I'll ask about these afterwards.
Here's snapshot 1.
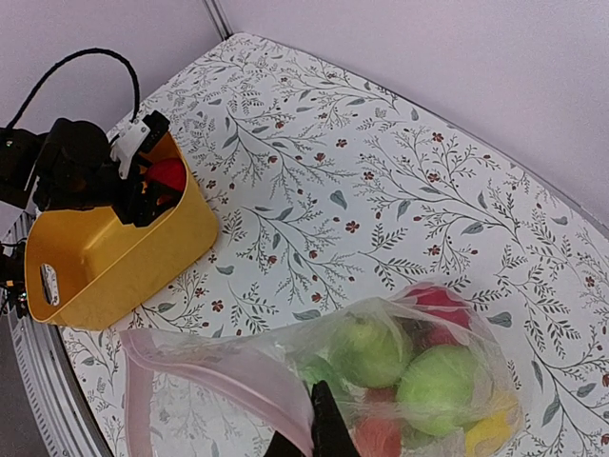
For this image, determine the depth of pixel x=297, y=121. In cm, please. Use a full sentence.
The depth at pixel x=297, y=121 is 51.9 cm.
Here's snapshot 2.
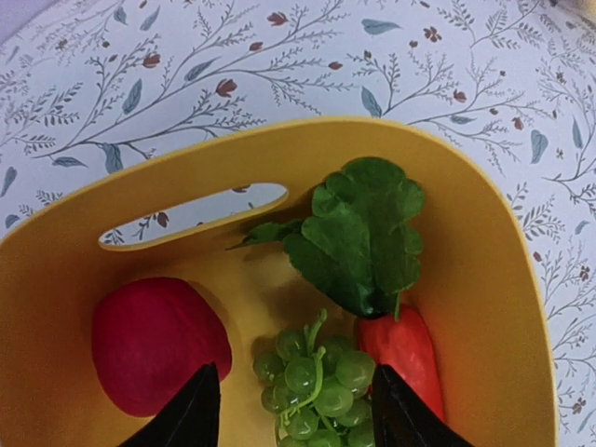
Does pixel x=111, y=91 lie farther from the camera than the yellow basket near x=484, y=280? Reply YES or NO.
YES
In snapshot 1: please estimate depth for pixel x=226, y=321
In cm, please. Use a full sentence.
From the lens, pixel x=226, y=321 is about 38.7 cm away.
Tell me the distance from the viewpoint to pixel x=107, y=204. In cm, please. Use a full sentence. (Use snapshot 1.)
The distance from the camera to pixel x=107, y=204 is 36.4 cm.
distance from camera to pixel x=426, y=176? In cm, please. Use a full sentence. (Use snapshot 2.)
The picture puts pixel x=426, y=176 at a depth of 9.6 cm.
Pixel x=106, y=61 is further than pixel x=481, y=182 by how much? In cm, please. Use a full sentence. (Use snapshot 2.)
How much farther pixel x=106, y=61 is than pixel x=481, y=182 from the camera: 13.9 cm.
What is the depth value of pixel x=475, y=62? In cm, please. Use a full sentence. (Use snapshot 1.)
Pixel x=475, y=62 appears at a camera distance of 34.9 cm.
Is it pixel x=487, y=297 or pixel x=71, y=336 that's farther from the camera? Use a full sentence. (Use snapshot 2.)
Of pixel x=487, y=297 and pixel x=71, y=336, the one farther from the camera is pixel x=71, y=336.
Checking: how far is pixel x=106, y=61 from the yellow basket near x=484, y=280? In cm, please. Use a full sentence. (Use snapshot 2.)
The vector from pixel x=106, y=61 to the yellow basket near x=484, y=280 has a length of 30.4 cm.
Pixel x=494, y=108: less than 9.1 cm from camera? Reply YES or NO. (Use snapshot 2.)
NO
